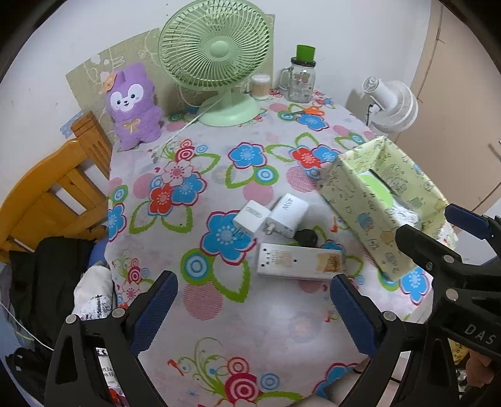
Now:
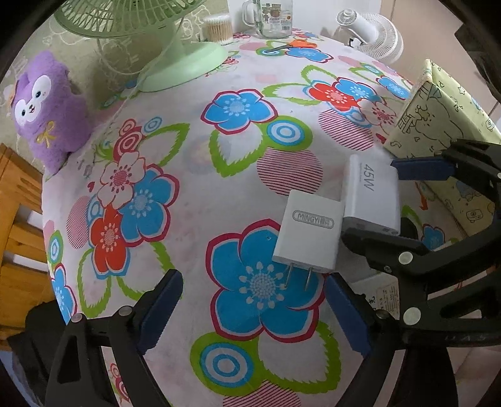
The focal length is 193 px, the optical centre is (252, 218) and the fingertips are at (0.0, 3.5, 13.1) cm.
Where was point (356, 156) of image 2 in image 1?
[288, 194]
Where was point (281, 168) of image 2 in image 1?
[254, 191]
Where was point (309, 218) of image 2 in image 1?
[252, 211]
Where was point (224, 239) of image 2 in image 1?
[218, 213]
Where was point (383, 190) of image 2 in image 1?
[293, 211]
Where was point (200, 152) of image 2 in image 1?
[221, 173]
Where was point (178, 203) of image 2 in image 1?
[203, 193]
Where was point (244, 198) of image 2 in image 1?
[233, 199]
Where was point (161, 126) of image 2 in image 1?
[205, 152]
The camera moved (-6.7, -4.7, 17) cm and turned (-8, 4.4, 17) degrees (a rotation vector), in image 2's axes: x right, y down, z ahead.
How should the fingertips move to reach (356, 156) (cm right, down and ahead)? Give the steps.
Match in image 1: (288, 194)
Lens distortion: too large to triangulate
Depth ≈ 12.8 cm
Right of the camera ≈ 8.0 cm
Down from the camera ≈ -4.8 cm
From the fingertips = (right, down, depth) − fingertips = (8.0, -4.8, 12.8) − (0.0, 3.5, 13.1) = (8.0, -8.3, -0.3) cm
If I closed now, would that point be between the fingertips? no
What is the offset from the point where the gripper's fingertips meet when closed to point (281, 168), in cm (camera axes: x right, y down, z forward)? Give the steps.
Match in image 1: (254, 191)
Lens distortion: small
Corrected for the turn = (254, 191) rotated by (8, -4.4, -17) degrees = (227, 166)
Disparity in x = 227 − 281 = -54 px
Pixels from centre = 227 − 252 = -25 px
Depth = (focal length × move right − pixels from centre × move ahead) ÷ disparity = (193 × (-6.7) − (-25) × 17) ÷ (-54) = (-1293.1 − (-425)) ÷ (-54) = -868.1 ÷ (-54) = 16.1 cm
Right of the camera ≈ 2.5 cm
Down from the camera ≈ -4.3 cm
From the fingertips = (right, down, depth) − fingertips = (2.5, -4.3, 16.1) − (0.0, 3.5, 13.1) = (2.5, -7.8, 3.0) cm
If I closed now, would that point be between the fingertips? no
